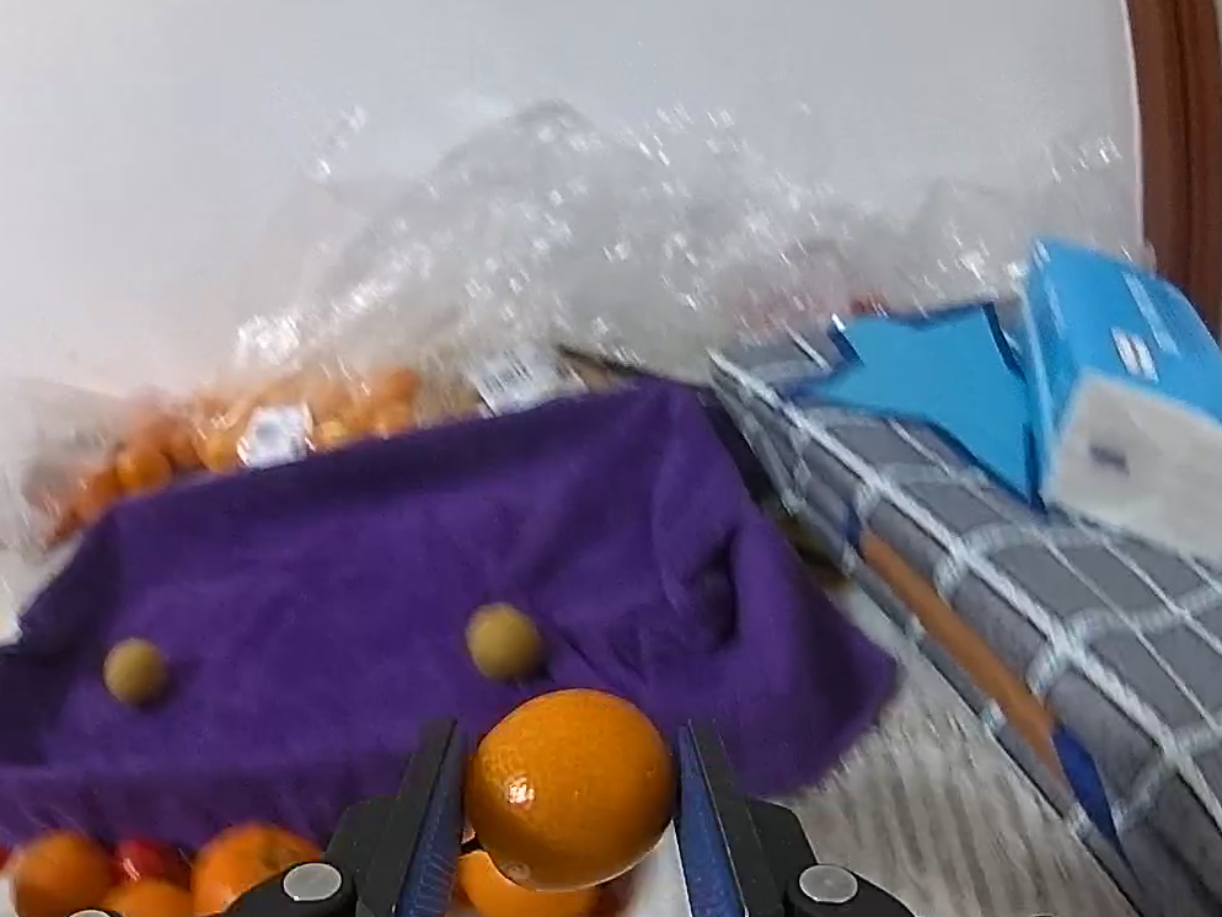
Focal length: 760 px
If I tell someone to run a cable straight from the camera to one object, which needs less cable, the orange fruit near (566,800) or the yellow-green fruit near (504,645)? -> The orange fruit
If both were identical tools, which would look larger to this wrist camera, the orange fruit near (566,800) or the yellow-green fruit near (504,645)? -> The orange fruit
